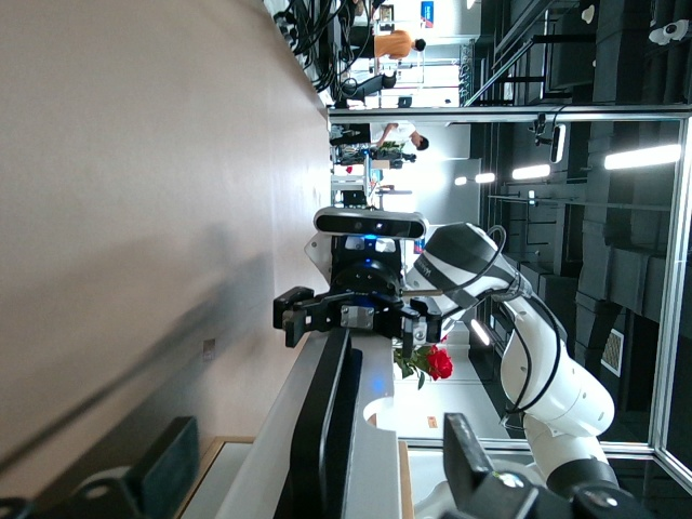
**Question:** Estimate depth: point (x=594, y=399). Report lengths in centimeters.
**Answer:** approximately 62.9 centimeters

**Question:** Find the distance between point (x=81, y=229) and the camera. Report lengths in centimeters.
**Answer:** approximately 24.8 centimeters

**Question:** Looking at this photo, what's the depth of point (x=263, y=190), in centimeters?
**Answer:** approximately 63.9 centimeters

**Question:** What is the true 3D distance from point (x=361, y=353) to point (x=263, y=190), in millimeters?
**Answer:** approximately 396 millimeters

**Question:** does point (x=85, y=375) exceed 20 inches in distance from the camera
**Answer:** no

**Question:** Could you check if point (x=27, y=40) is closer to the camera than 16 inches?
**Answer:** yes

